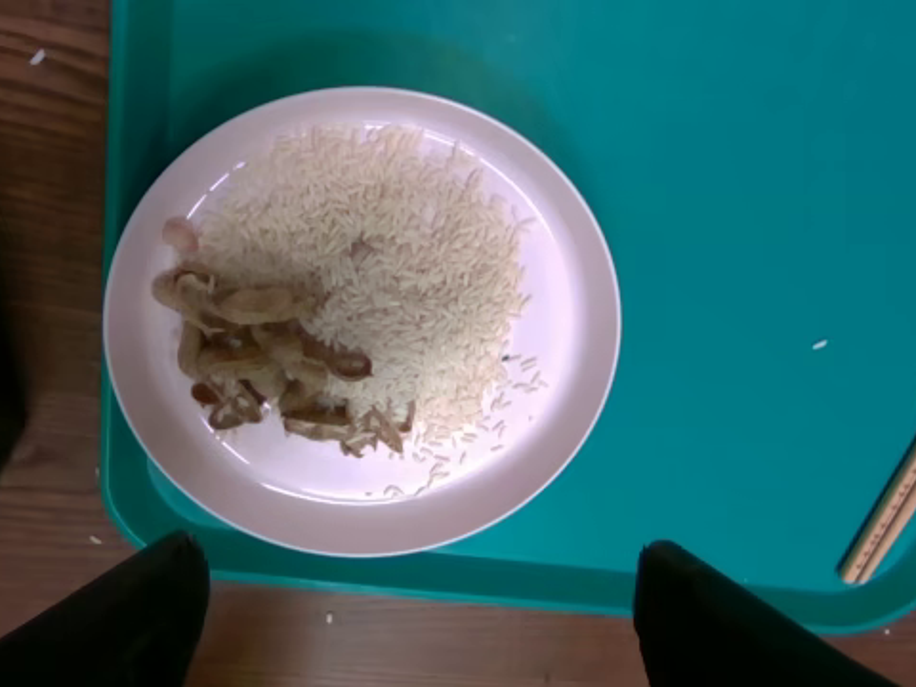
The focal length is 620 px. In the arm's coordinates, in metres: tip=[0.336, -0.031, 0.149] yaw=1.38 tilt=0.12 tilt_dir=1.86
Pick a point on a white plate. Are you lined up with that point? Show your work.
White plate: at (310, 497)
Where the gripper would land: (381, 291)
Error right in the image ~ -0.032 m
Error up in the image ~ -0.094 m
Image right, in the arm's axes = (cos(yaw), sin(yaw)) = (cos(1.38), sin(1.38)) = (0.190, 0.982)
Image up, in the arm's axes = (-sin(yaw), cos(yaw)) = (-0.982, 0.190)
Move = error right * image right + error up * image up = -0.032 * (0.190, 0.982) + (-0.094) * (-0.982, 0.190) = (0.086, -0.049) m
Target = tip + move = (0.336, -0.031) + (0.086, -0.049) = (0.422, -0.080) m
Distance to move = sqrt(0.086**2 + (-0.049)**2) = 0.099 m
Lined up (within 0.02 m)? 0.099 >= 0.02, so no
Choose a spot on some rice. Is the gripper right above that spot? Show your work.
Rice: at (359, 220)
Where the gripper would land: (381, 291)
Error right in the image ~ -0.007 m
Error up in the image ~ 0.025 m
Image right, in the arm's axes = (cos(yaw), sin(yaw)) = (cos(1.38), sin(1.38)) = (0.190, 0.982)
Image up, in the arm's axes = (-sin(yaw), cos(yaw)) = (-0.982, 0.190)
Move = error right * image right + error up * image up = -0.007 * (0.190, 0.982) + 0.025 * (-0.982, 0.190) = (-0.026, -0.002) m
Target = tip + move = (0.336, -0.031) + (-0.026, -0.002) = (0.310, -0.033) m
Distance to move = sqrt((-0.026)**2 + (-0.002)**2) = 0.026 m
Lined up (within 0.02 m)? 0.026 >= 0.02, so no
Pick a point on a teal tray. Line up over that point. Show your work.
Teal tray: at (789, 140)
Where the gripper would land: (381, 291)
Error right in the image ~ 0.153 m
Error up in the image ~ 0.051 m
Image right, in the arm's axes = (cos(yaw), sin(yaw)) = (cos(1.38), sin(1.38)) = (0.190, 0.982)
Image up, in the arm's axes = (-sin(yaw), cos(yaw)) = (-0.982, 0.190)
Move = error right * image right + error up * image up = 0.153 * (0.190, 0.982) + 0.051 * (-0.982, 0.190) = (-0.021, 0.160) m
Target = tip + move = (0.336, -0.031) + (-0.021, 0.160) = (0.315, 0.129) m
Distance to move = sqrt((-0.021)**2 + 0.160**2) = 0.161 m
Lined up to begin with (within 0.02 m)? 0.161 >= 0.02, so no
